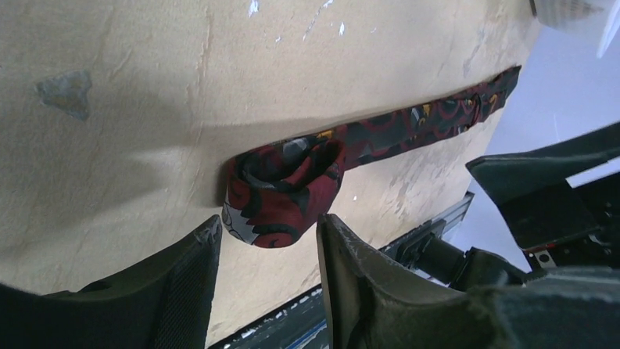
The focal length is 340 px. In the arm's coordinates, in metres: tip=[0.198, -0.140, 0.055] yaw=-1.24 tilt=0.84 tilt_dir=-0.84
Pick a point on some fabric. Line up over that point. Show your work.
Fabric: at (284, 177)
Spot straight below the gripper: (240, 197)
Offset right in the picture ≈ 0.039 m
Offset up in the picture ≈ -0.011 m, ignoring height (the point only appears above the landing spot because of the viewpoint)
Picture right, in the arm's axes = (cos(yaw), sin(yaw)) = (cos(-1.24), sin(-1.24)) = (0.325, -0.946)
Picture up, in the arm's axes = (-sin(yaw), cos(yaw)) = (0.946, 0.325)
Move = offset right × picture right + offset up × picture up = 0.039 × (0.325, -0.946) + (-0.011) × (0.946, 0.325) = (0.002, -0.040) m
Target = tip + move = (0.198, -0.140) + (0.002, -0.040) = (0.200, -0.180) m
Distance to move = √(0.002² + (-0.040)²) = 0.040 m
Lined up already (within 0.02 m)? 0.040 ≥ 0.02, so no
